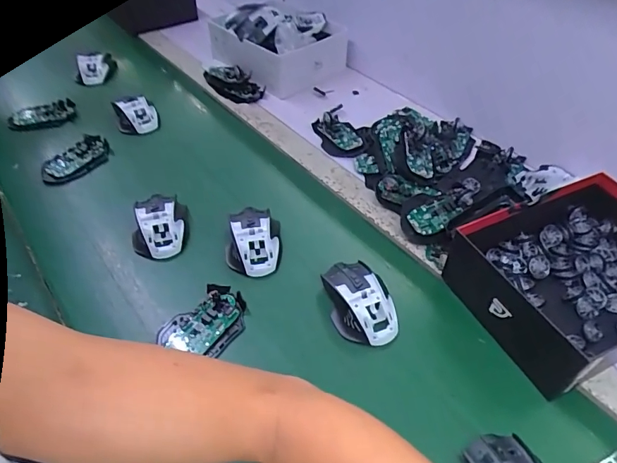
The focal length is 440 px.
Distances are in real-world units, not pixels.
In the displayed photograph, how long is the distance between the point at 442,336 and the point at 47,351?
0.40 metres

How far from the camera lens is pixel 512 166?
71.5cm

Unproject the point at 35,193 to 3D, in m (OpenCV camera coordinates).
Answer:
(-0.427, -0.060, 0.694)

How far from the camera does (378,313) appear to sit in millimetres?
508

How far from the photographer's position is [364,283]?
0.52 metres

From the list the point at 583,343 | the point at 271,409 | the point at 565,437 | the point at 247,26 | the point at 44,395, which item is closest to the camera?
the point at 44,395

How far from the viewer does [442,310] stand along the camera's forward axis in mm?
534

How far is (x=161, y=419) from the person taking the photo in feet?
0.85

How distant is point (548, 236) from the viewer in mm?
593

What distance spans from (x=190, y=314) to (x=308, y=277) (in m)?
0.15

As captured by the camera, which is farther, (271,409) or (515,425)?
(515,425)

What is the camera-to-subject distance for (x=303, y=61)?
851 millimetres

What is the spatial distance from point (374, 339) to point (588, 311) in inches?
10.06

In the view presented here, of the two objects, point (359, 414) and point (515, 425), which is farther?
point (515, 425)

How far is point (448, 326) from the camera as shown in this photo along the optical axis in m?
0.52

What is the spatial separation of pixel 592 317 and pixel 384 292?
24.3cm

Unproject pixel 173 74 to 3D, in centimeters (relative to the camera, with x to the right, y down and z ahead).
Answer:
(-30.1, -34.9, 98.8)

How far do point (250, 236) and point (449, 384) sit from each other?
29.2cm

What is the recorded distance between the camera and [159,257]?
0.58 m

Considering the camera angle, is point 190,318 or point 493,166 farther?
point 493,166

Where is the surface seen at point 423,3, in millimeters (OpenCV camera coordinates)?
(190, -375, 732)

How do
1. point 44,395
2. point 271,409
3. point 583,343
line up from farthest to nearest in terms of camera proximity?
point 583,343, point 271,409, point 44,395

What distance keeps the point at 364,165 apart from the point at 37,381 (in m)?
0.56
